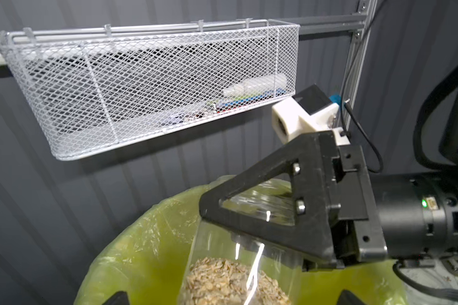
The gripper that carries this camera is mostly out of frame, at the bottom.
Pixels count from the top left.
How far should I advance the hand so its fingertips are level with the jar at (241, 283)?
~0.02 m

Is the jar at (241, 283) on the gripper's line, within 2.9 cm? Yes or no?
yes

